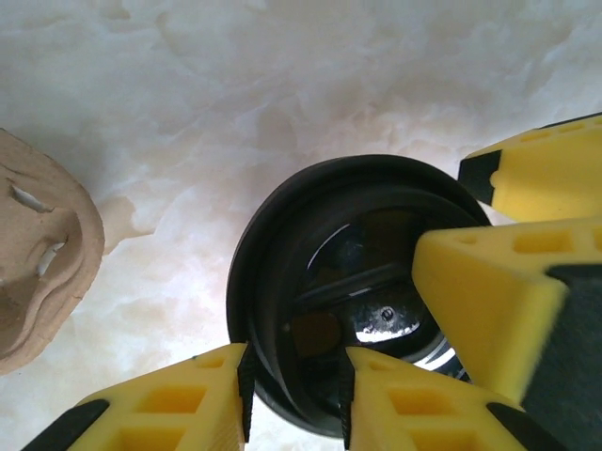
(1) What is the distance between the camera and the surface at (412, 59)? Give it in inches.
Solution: 8.5 inches
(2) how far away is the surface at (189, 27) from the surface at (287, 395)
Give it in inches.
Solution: 7.2 inches
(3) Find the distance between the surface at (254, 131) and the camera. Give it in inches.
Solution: 8.1 inches
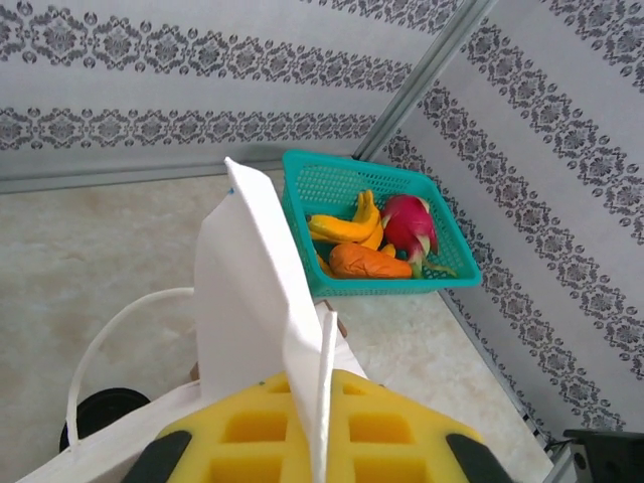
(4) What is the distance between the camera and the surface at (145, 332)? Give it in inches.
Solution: 19.7 inches
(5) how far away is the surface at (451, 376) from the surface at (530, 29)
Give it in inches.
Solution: 23.9 inches
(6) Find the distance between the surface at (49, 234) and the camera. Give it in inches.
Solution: 20.3 inches
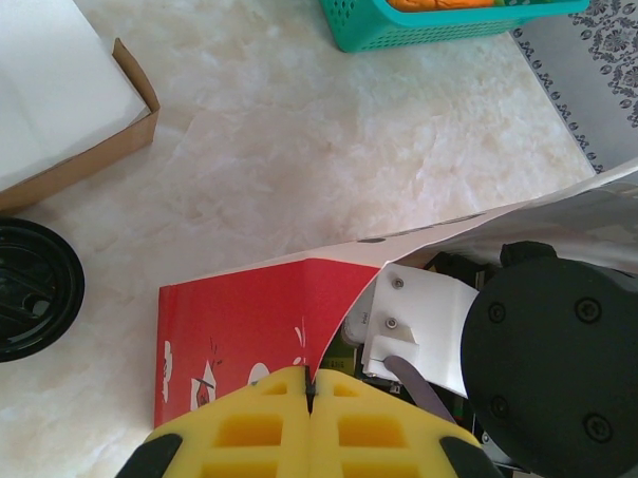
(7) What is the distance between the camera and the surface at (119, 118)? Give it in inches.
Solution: 11.4 inches
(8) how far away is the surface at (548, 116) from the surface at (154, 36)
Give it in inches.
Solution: 21.3 inches
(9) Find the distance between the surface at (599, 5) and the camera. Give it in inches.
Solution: 23.1 inches
